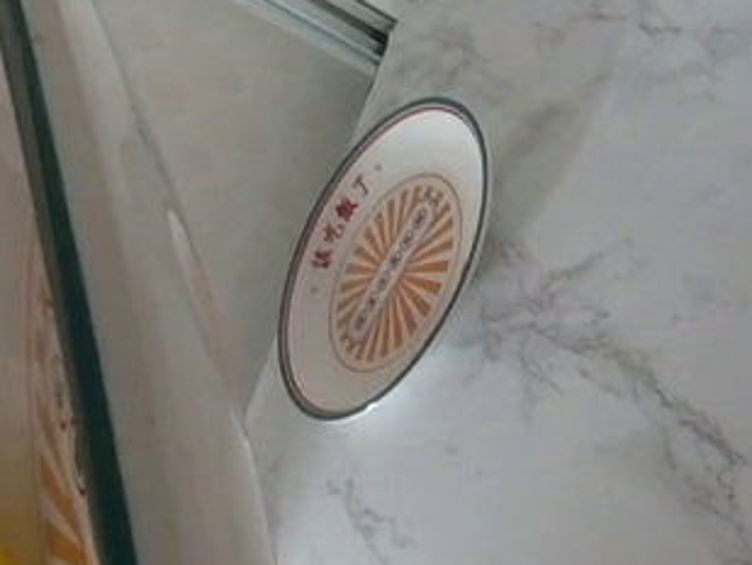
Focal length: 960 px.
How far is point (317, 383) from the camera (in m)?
0.59
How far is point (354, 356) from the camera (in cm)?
57.9
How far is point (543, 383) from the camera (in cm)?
43.4
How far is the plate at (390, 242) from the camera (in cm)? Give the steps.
Physical span: about 19.6 cm
Edge pixels: (301, 407), (463, 110)
Span in the image = sqrt((463 - 301)^2 + (407 - 110)^2) = 338 px
Distance = focal length * physical span / span in the image = 960 * 19.6 / 338 = 55.7 cm
